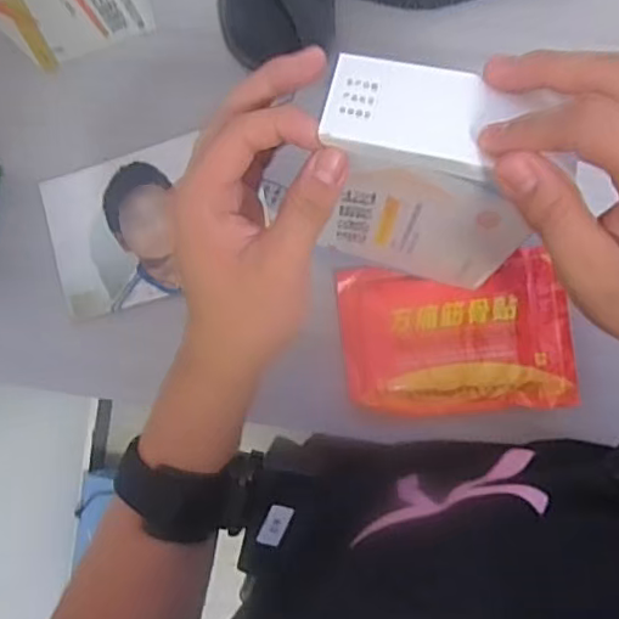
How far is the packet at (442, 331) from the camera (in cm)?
43.0
